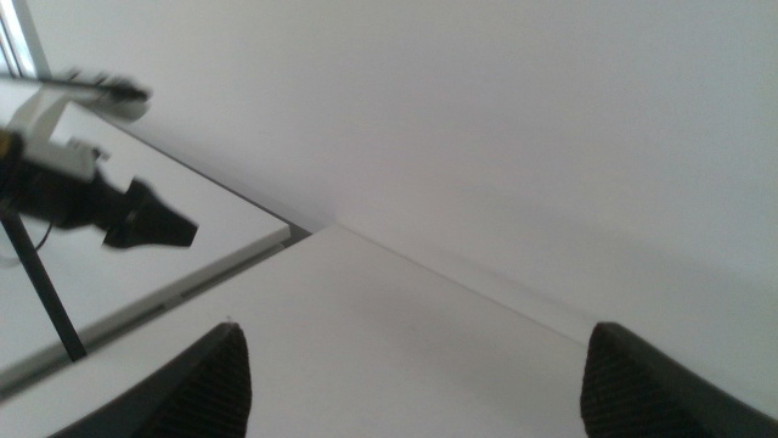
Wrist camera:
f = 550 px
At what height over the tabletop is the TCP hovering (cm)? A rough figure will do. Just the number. 41
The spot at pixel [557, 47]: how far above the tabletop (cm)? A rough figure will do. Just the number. 36
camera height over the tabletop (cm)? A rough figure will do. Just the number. 50
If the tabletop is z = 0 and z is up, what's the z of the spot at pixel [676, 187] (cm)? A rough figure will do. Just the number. 25
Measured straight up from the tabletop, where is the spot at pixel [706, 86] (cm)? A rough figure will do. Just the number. 35
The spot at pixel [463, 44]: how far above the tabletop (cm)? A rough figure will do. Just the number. 35
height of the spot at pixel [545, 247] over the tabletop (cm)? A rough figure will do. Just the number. 12
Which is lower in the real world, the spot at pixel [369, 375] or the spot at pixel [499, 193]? spot at pixel [369, 375]
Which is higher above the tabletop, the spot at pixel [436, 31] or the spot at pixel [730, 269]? spot at pixel [436, 31]
